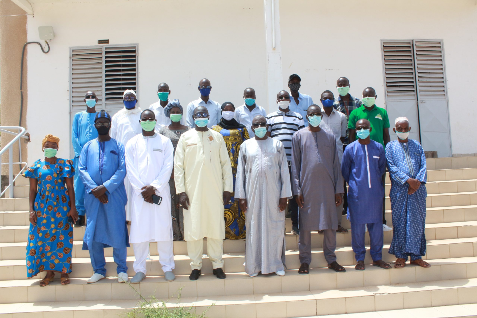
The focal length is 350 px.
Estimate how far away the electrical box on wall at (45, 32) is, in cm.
721.1
